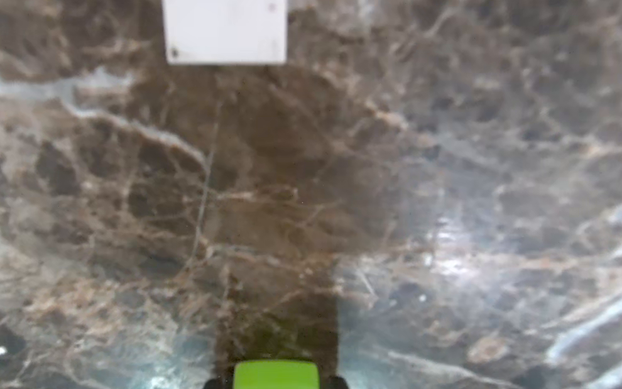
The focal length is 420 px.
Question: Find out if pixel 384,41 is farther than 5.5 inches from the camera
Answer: No.

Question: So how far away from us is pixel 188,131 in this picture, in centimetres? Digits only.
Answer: 7.3

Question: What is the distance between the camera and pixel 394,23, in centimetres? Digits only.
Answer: 6.8

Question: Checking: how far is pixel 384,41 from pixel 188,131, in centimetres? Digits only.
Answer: 3.7

